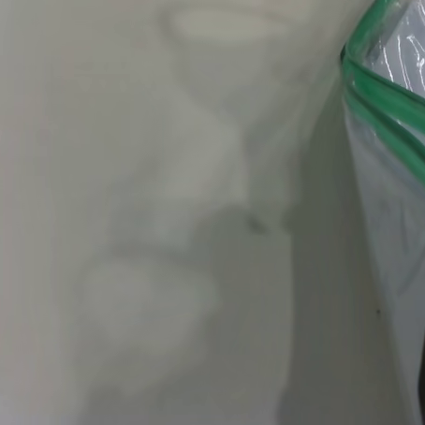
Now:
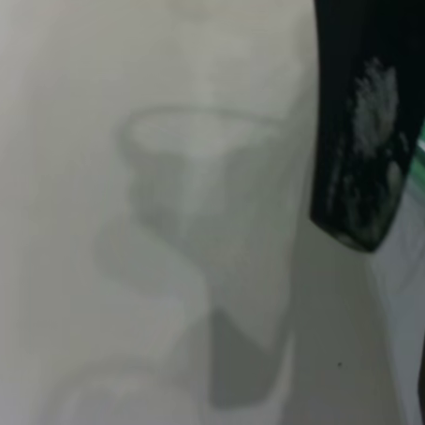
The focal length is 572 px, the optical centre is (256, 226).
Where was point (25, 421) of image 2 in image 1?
[82, 344]
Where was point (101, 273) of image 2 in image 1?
[154, 217]
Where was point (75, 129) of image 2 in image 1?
[131, 83]
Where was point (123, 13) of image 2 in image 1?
out of view
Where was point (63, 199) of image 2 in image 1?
[119, 147]
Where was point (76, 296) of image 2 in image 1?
[130, 236]
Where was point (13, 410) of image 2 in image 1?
[71, 333]
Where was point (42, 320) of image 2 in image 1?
[99, 255]
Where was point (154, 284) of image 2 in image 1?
[203, 230]
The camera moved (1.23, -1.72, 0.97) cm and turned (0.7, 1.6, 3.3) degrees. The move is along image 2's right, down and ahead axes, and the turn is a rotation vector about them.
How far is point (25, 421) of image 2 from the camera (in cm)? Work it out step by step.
Same point in image 1: (82, 344)
Lens distortion: small
Without the rotation = (82, 344) rotated by (-0.7, -1.6, -3.3) degrees = (71, 363)
Disparity in y = 363 − 421 = -58 px
Pixels from centre = 363 − 226 = 137 px
Depth = (focal length × move down − pixels from centre × move ahead) ÷ disparity = (572 × (-1.72) − 137 × 0.97) ÷ (-58) = (-983.84 − 132.89) ÷ (-58) = -1116.73 ÷ (-58) = 19.3 cm
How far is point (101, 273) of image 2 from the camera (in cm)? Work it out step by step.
Same point in image 1: (154, 217)
Lens distortion: small
Without the rotation = (154, 217) rotated by (-0.7, -1.6, -3.3) degrees = (137, 230)
Disparity in y = 230 − 273 = -43 px
Pixels from centre = 230 − 226 = 4 px
Depth = (focal length × move down − pixels from centre × move ahead) ÷ disparity = (572 × (-1.72) − 4 × 0.97) ÷ (-43) = (-983.84 − 3.88) ÷ (-43) = -987.72 ÷ (-43) = 23.0 cm
